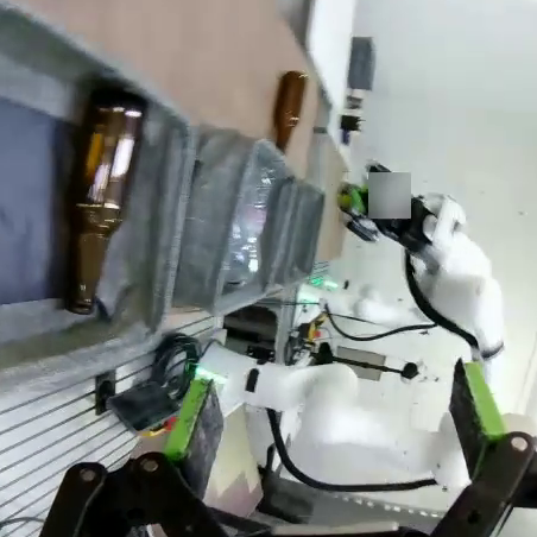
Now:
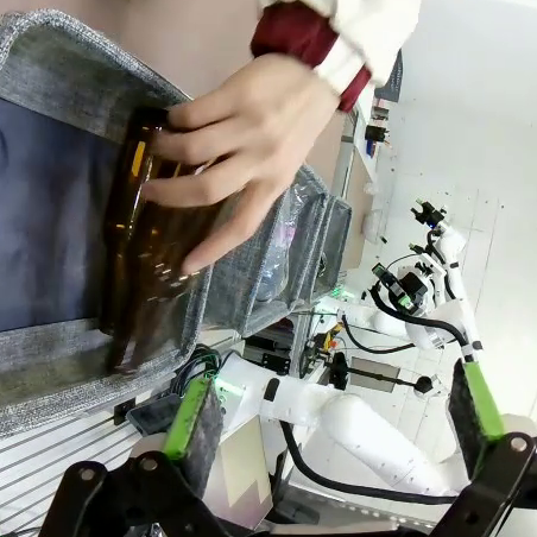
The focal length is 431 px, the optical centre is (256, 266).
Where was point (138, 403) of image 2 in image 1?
[118, 392]
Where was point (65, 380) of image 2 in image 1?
[33, 354]
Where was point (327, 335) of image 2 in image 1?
[311, 325]
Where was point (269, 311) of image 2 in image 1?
[242, 293]
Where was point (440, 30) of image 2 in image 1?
[411, 17]
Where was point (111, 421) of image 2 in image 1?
[92, 410]
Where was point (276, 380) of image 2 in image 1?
[256, 371]
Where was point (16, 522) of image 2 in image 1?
[1, 514]
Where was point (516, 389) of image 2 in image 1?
[504, 371]
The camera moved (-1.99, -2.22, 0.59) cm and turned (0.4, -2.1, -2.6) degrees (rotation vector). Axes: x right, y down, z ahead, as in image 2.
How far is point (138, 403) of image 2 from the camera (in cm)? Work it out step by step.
Same point in image 1: (118, 392)
Lens distortion: too large to triangulate
Depth by eye ≈ 72.7 cm
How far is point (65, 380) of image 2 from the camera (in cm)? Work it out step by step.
Same point in image 1: (33, 354)
Lens distortion: too large to triangulate
Depth by eye ≈ 28.1 cm
